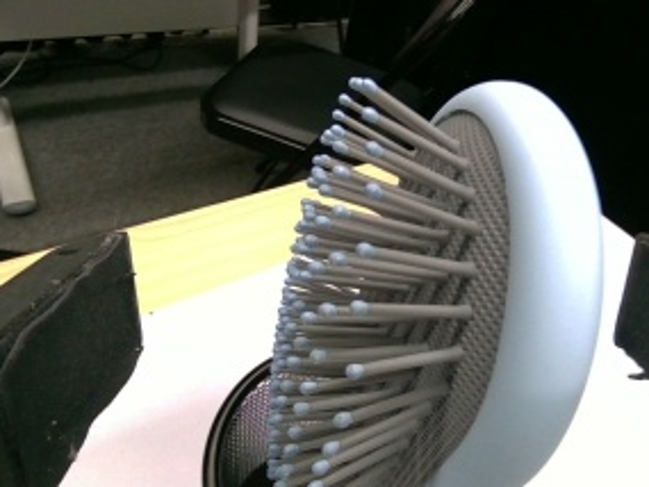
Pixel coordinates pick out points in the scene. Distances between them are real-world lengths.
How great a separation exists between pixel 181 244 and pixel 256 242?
0.187ft

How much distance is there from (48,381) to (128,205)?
1298 millimetres

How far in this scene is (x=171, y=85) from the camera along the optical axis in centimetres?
171.8

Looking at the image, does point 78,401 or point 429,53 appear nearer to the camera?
point 78,401

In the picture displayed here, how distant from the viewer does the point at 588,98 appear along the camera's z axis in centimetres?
87.0

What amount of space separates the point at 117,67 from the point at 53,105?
306 millimetres

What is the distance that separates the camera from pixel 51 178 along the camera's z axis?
130.8 cm

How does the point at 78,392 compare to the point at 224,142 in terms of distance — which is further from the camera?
the point at 224,142

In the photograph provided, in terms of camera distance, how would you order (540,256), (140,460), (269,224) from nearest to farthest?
(540,256) → (140,460) → (269,224)

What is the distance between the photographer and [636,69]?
2.605ft

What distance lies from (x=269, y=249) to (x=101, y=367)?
0.31m

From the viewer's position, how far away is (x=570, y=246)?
0.195 ft

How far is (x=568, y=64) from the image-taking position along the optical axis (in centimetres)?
88.9

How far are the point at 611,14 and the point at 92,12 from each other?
125.0 centimetres

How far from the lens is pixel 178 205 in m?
1.30

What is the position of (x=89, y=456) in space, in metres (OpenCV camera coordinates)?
(-0.115, 0.105, 0.245)

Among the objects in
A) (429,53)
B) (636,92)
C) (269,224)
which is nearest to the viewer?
(269,224)

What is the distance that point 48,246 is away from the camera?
3.783ft

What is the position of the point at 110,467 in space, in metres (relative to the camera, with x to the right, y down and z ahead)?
(-0.104, 0.110, 0.243)

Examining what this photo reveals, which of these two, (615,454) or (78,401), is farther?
(615,454)

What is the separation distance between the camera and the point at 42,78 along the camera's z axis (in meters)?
1.63

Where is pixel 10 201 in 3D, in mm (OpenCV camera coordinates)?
(-732, -98, 1179)

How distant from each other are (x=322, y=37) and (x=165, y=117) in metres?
0.79
